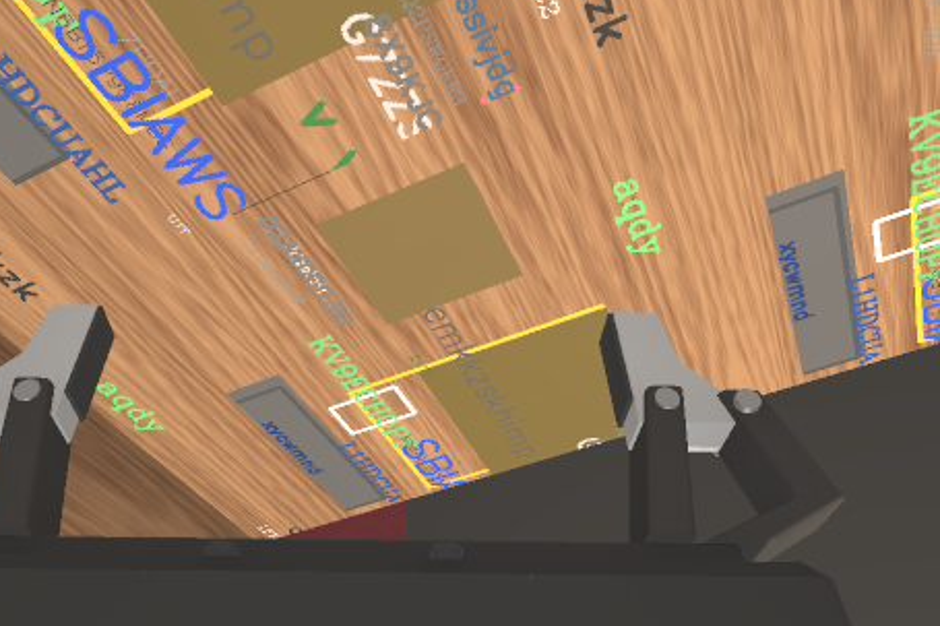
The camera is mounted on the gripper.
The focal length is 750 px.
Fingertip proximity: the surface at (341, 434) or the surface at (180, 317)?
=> the surface at (180, 317)
